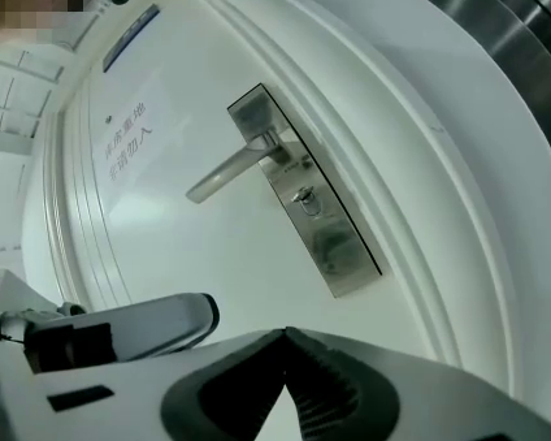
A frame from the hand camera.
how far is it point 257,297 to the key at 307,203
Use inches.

roughly 6.2in

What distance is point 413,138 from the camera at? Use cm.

roughly 17.1cm

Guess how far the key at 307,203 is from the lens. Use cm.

roughly 25.0cm

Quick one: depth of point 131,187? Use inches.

roughly 15.4in

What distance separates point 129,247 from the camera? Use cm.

roughly 39.4cm

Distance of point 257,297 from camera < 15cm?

no

